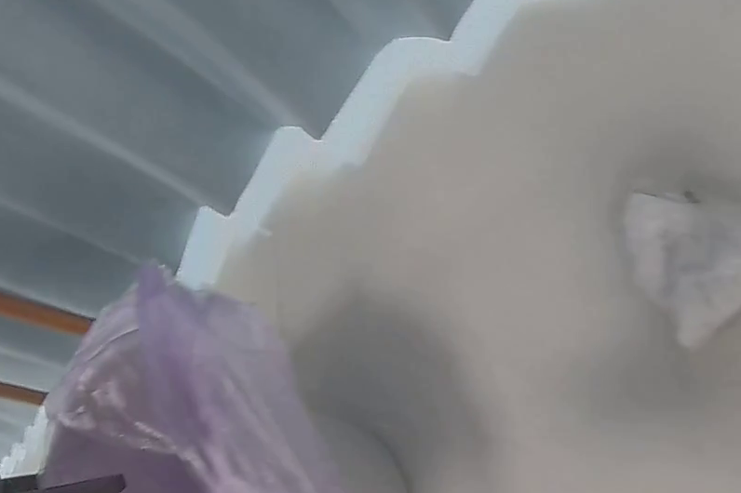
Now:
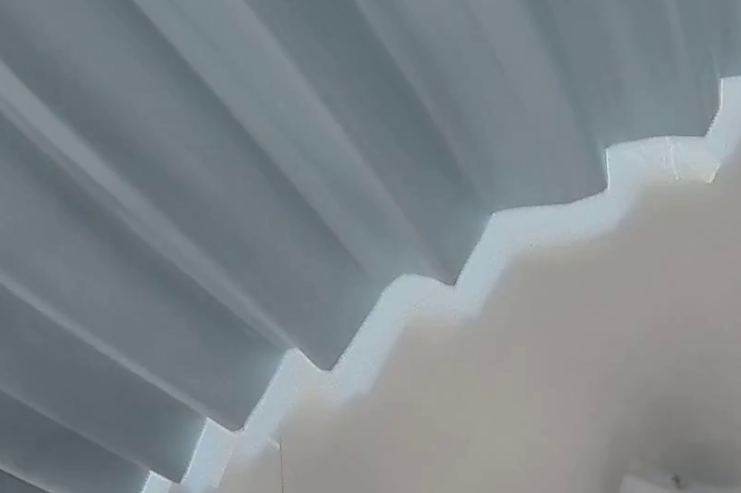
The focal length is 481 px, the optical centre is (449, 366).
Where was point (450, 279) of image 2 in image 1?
[446, 33]
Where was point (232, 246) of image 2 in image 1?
[210, 0]
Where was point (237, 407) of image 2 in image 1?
[227, 187]
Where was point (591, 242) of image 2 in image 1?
out of view
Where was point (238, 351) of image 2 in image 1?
[226, 128]
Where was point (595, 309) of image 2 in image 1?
[605, 54]
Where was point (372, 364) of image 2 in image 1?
[367, 131]
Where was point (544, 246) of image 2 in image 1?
[552, 1]
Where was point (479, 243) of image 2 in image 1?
out of view
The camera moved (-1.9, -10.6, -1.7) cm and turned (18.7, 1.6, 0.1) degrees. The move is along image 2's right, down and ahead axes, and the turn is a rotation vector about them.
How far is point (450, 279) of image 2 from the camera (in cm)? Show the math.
In image 1: (446, 33)
Lens distortion: too large to triangulate
Depth by eye ≈ 64.8 cm
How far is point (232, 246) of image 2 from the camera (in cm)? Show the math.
In image 1: (210, 0)
Lens distortion: too large to triangulate
Depth by eye ≈ 53.4 cm
